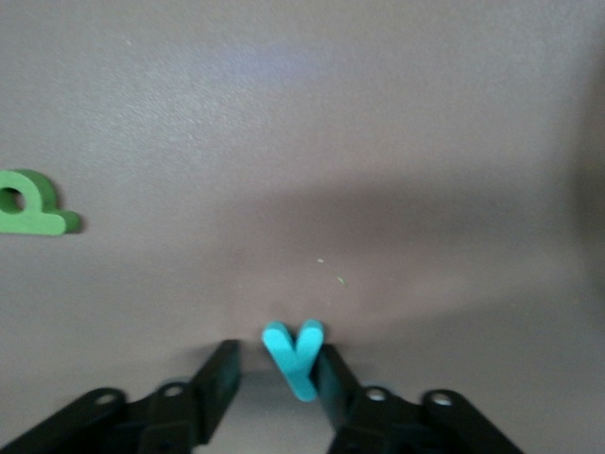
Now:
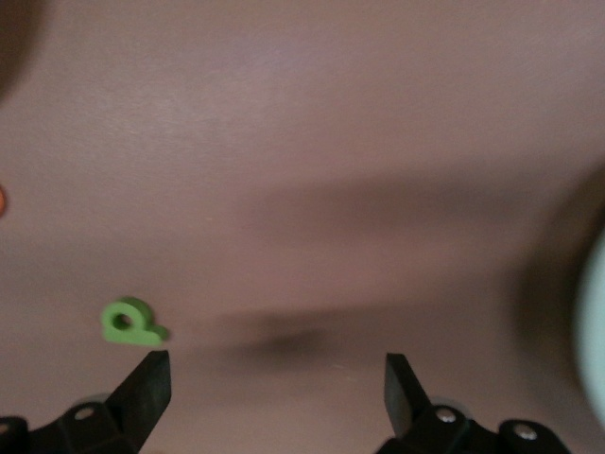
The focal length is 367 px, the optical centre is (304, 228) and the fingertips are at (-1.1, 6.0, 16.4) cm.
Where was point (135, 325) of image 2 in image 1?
[30, 205]
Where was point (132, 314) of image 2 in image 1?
[27, 189]
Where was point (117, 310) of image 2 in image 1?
[3, 183]
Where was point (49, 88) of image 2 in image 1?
out of view
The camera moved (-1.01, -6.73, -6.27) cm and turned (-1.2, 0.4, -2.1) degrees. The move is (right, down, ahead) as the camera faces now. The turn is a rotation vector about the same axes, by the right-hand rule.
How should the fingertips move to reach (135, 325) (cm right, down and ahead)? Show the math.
Match in image 1: (30, 205)
Lens distortion: small
Without the rotation = (30, 205) rotated by (1.2, -0.4, 2.1) degrees = (27, 187)
Shift in y = 187 - 325 = -138 px
Pixels from centre = 187 - 228 = -41 px
Depth = (focal length * move down - pixels from centre * move ahead) / shift = (367 * (-6.73) - (-41) * (-6.27)) / (-138) = (-2469.91 - 257.07) / (-138) = -2726.98 / (-138) = 19.8 cm
Right of the camera = (x - centre x) * depth / focal length = (135 - 304) * 19.8 / 367 = -9.1 cm
Down from the camera = (y - centre y) * depth / focal length = (325 - 228) * 19.8 / 367 = 5.2 cm
From the fingertips = (right, down, depth) - fingertips = (-9.1, 5.2, 19.8) - (-1.1, 6.0, 16.4) = (-8.0, -0.8, 3.4) cm
Between the fingers? no
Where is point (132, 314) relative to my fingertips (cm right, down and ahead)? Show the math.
Match in image 1: (27, 189)
Lens distortion: small
Without the rotation = (27, 189) rotated by (1.2, -0.4, 2.1) degrees = (24, 171)
Shift in y = 171 - 314 = -143 px
Pixels from centre = 171 - 228 = -57 px
Depth = (focal length * move down - pixels from centre * move ahead) / shift = (367 * (-6.73) - (-57) * (-6.27)) / (-143) = (-2469.91 - 357.39) / (-143) = -2827.3 / (-143) = 19.8 cm
Right of the camera = (x - centre x) * depth / focal length = (132 - 304) * 19.8 / 367 = -9.3 cm
Down from the camera = (y - centre y) * depth / focal length = (314 - 228) * 19.8 / 367 = 4.6 cm
From the fingertips = (right, down, depth) - fingertips = (-9.3, 4.6, 19.8) - (-1.1, 6.0, 16.4) = (-8.2, -1.4, 3.4) cm
Between the fingers? no
